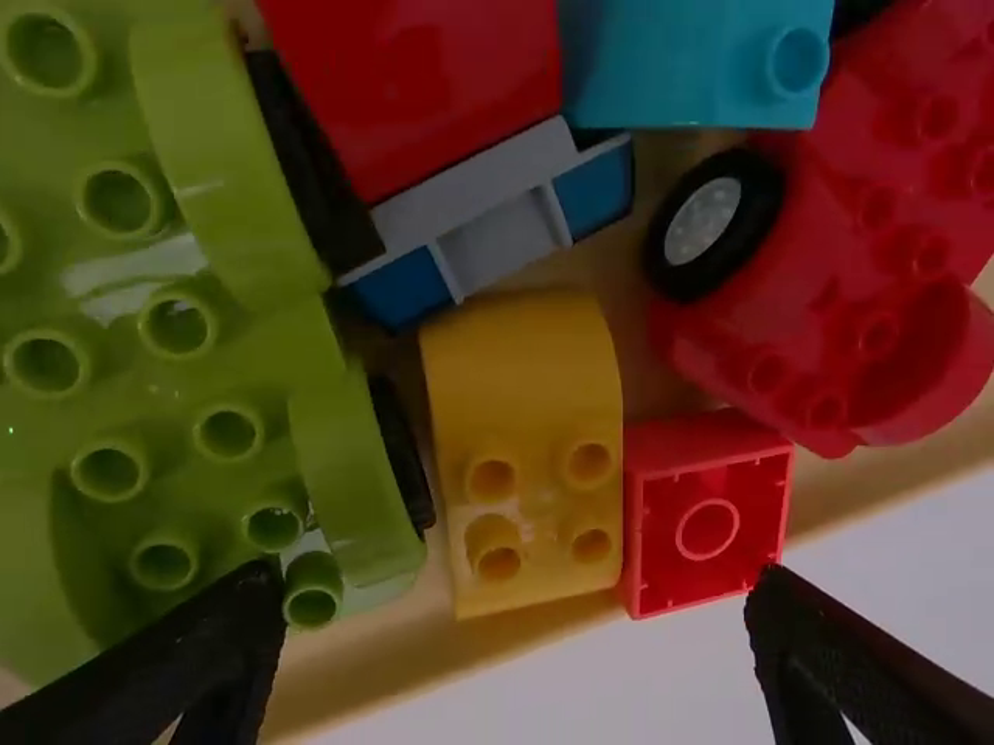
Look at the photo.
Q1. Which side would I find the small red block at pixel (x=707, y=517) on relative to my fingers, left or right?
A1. Right, I think.

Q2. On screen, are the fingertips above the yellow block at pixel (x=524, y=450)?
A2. No.

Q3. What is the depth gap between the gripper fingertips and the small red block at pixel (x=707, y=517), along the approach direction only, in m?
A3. 0.023 metres along the approach axis.

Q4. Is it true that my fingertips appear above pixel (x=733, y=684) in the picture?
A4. Yes.

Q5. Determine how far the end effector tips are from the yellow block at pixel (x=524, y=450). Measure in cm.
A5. Around 2.3 centimetres to the yellow block at pixel (x=524, y=450).

